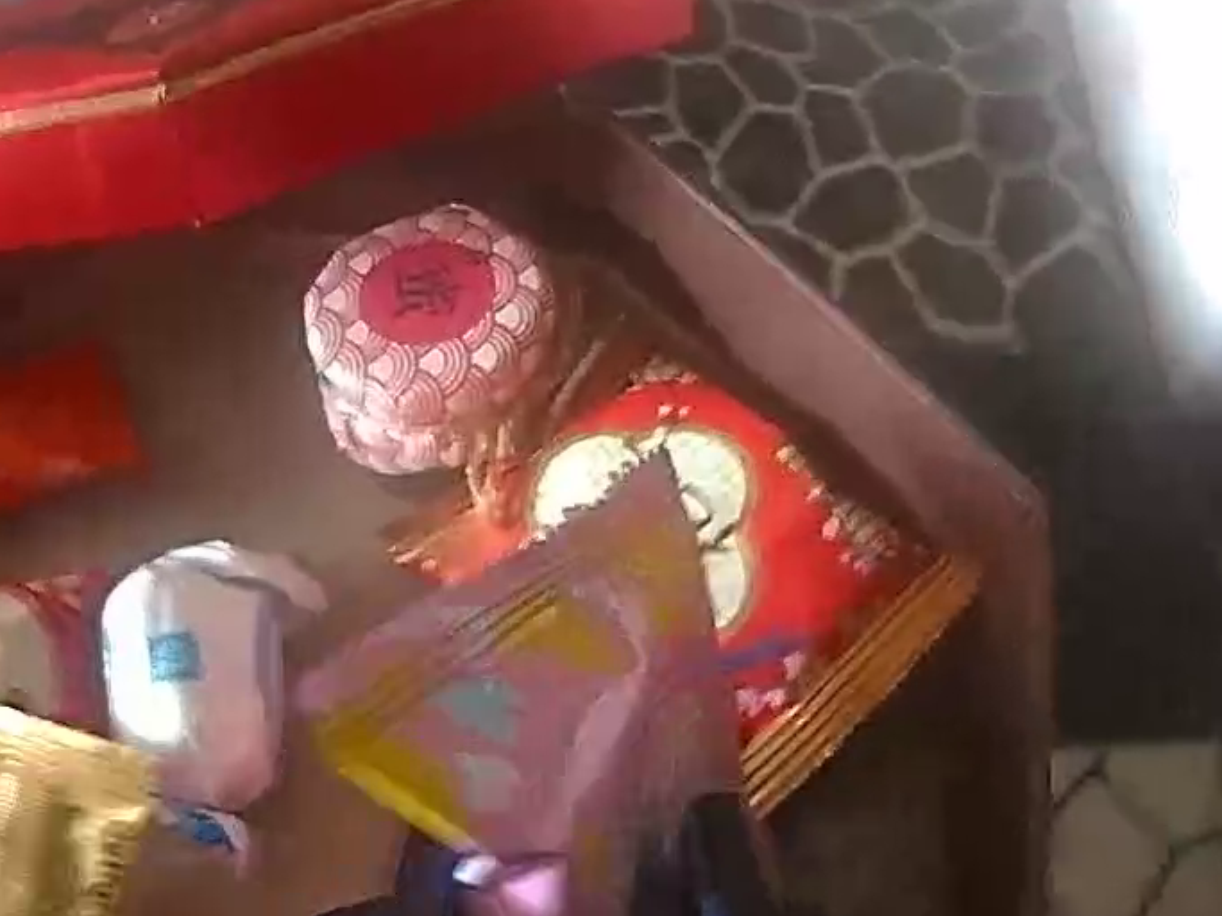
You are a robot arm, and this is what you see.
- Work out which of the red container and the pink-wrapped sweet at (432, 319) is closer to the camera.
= red container
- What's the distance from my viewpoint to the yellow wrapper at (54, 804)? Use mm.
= 163
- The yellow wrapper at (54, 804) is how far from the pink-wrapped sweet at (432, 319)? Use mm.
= 104
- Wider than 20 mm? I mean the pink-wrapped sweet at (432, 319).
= Yes.
